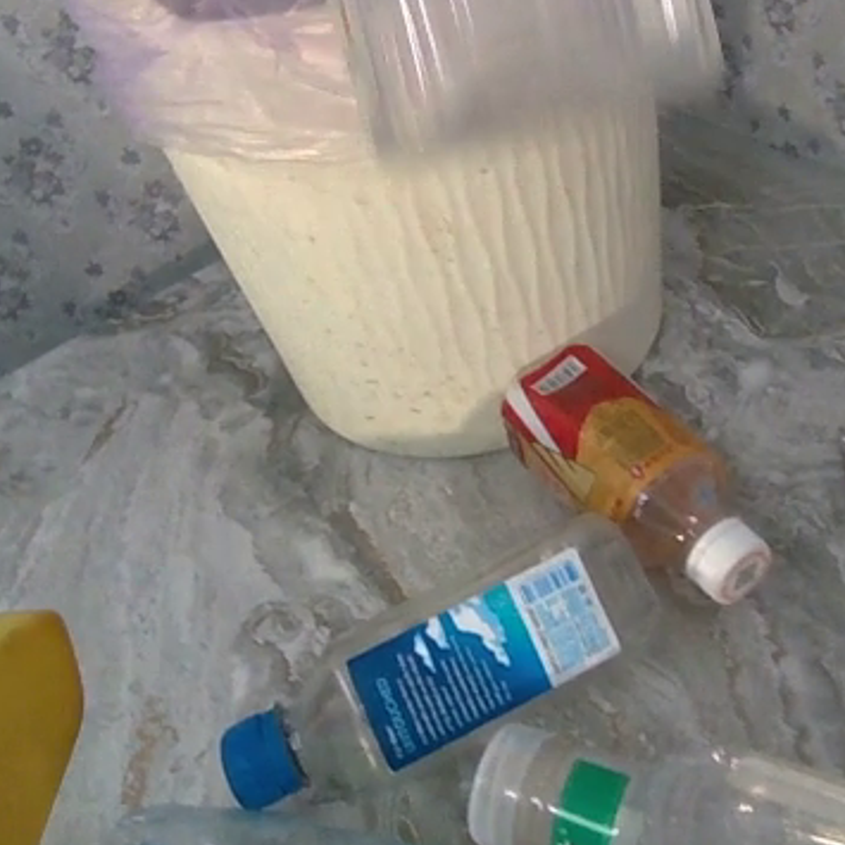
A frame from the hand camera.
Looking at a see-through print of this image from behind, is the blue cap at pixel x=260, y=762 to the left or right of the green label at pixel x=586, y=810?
Right
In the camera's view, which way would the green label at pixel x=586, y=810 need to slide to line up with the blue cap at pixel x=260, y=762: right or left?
Left
